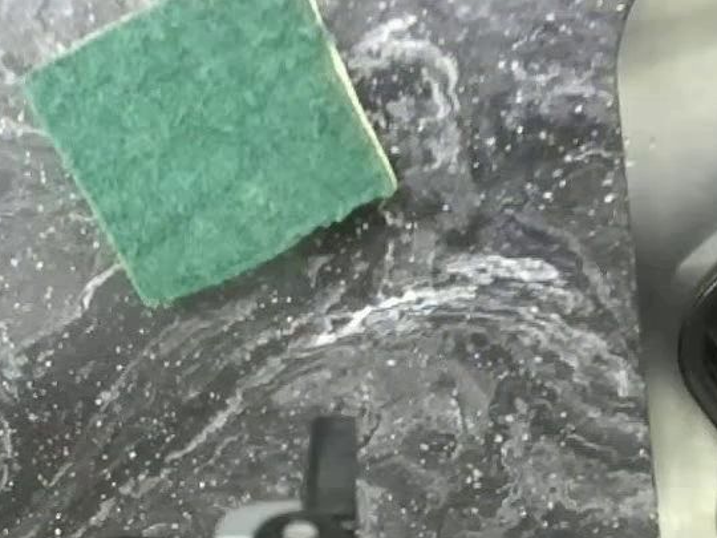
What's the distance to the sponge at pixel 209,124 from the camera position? The camera is 10 inches from the sponge at pixel 209,124.
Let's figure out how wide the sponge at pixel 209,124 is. Looks like 3 inches.
